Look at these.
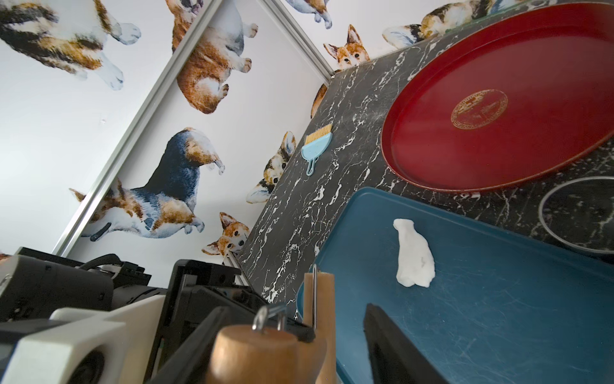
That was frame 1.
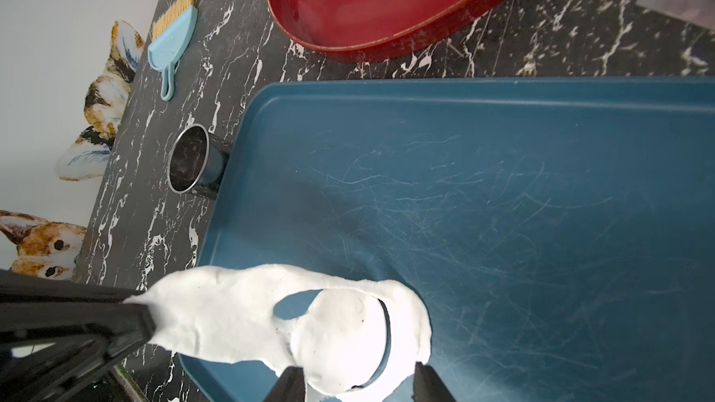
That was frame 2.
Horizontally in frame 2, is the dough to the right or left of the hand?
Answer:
Left.
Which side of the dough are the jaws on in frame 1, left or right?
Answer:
Left.
